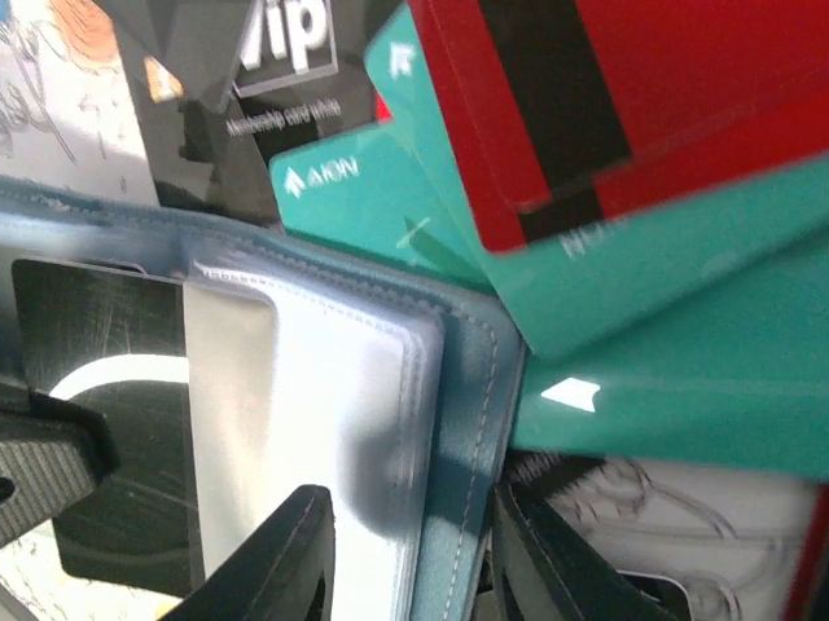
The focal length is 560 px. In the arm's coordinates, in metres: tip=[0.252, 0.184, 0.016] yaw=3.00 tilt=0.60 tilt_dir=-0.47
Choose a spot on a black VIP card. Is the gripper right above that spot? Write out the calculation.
Black VIP card: pixel (99, 316)
Going straight down, the gripper lands at: (420, 513)
Gap right in the image ≈ -0.071 m
Gap up in the image ≈ 0.028 m
Image right, in the arm's axes = (cos(yaw), sin(yaw)) = (cos(3.00), sin(3.00)) = (-0.990, 0.141)
Image up, in the arm's axes = (-sin(yaw), cos(yaw)) = (-0.141, -0.990)
Move = gap right × image right + gap up × image up = -0.071 × (-0.990, 0.141) + 0.028 × (-0.141, -0.990) = (0.066, -0.038) m
Goal = tip + move = (0.252, 0.184) + (0.066, -0.038) = (0.318, 0.146) m
Distance to move = √(0.066² + (-0.038)²) = 0.076 m
Lined up (within 0.02 m)? 0.076 ≥ 0.02, so no
